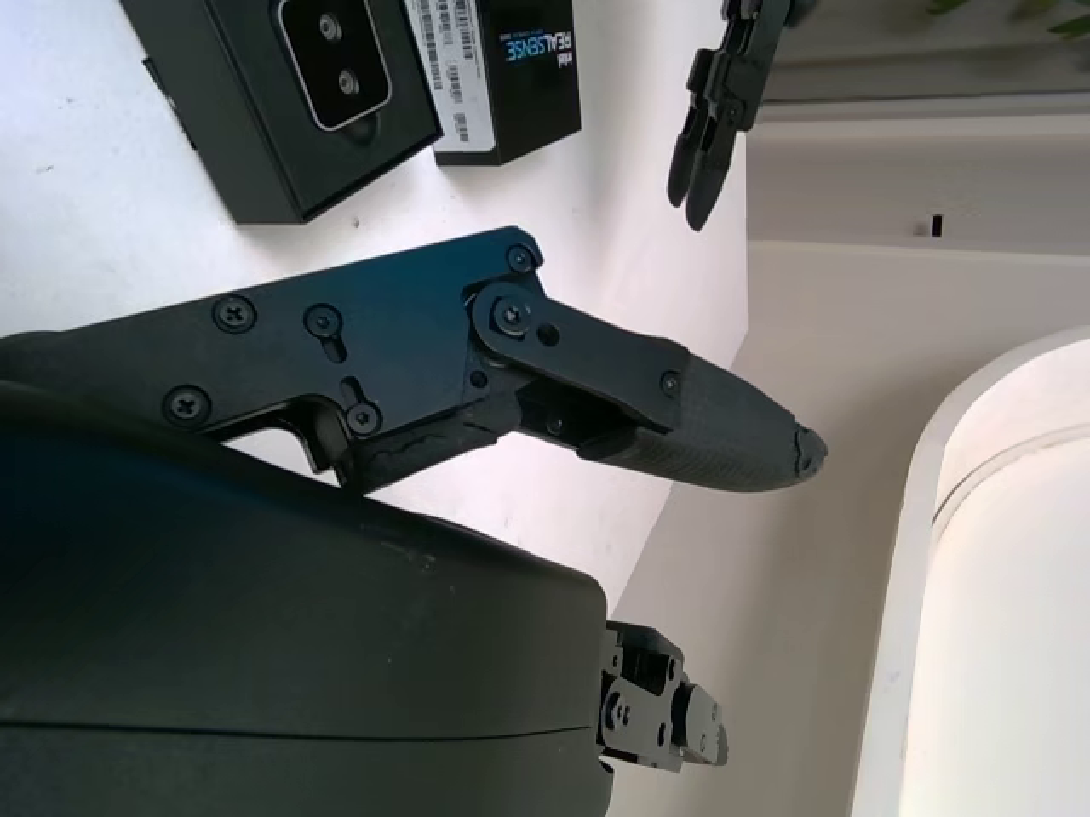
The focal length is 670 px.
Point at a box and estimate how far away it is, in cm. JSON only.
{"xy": [300, 97], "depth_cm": 22.1}
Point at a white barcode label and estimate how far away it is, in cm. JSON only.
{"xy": [436, 34], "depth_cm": 30.4}
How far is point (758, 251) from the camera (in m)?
1.398
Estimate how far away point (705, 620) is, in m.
0.906
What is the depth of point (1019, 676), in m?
0.720
